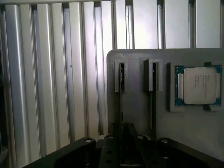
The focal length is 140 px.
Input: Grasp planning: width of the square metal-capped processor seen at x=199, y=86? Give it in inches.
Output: ~1.5 in
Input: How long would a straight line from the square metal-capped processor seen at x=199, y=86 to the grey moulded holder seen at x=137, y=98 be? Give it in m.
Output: ~0.071 m
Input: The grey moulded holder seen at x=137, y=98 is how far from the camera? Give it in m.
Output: ~0.168 m
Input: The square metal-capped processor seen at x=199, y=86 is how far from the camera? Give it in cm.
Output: ~15.4 cm
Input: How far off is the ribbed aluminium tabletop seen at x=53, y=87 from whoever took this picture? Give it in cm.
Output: ~17.4 cm
